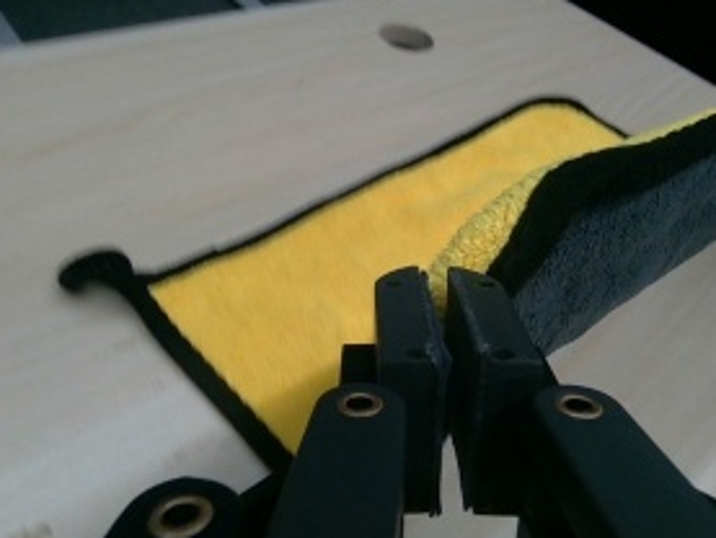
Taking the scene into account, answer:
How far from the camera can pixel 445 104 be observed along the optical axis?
1.350ft

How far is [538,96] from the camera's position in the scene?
1.436ft

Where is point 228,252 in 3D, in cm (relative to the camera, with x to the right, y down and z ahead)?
(-6.5, -0.8, 28.7)

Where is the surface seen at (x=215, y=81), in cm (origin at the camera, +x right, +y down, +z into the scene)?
(-9.5, -12.6, 38.4)

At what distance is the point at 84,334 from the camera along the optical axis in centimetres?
24.5

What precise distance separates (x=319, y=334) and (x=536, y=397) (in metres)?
0.19

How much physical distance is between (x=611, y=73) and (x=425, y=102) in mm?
201

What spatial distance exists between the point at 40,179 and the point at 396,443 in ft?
0.98

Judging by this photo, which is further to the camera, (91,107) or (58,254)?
(91,107)

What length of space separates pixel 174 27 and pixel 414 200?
0.769ft

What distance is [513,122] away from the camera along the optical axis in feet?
1.33

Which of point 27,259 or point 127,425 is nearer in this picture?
point 127,425

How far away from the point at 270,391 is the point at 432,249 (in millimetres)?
123

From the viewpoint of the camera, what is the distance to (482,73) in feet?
1.48

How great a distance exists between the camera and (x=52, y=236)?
0.28m

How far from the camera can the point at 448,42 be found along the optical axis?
1.566 feet

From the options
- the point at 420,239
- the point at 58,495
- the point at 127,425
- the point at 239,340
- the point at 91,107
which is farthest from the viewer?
the point at 91,107

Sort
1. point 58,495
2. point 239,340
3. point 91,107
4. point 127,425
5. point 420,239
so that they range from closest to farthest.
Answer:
point 58,495 < point 127,425 < point 239,340 < point 420,239 < point 91,107

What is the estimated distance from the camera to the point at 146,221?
11.52 inches

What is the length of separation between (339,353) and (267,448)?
55mm

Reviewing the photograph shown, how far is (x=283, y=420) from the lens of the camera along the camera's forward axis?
0.762ft

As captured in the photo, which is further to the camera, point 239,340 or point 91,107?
point 91,107

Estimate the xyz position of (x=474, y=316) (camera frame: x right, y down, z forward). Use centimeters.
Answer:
(1.9, 0.8, 8.9)
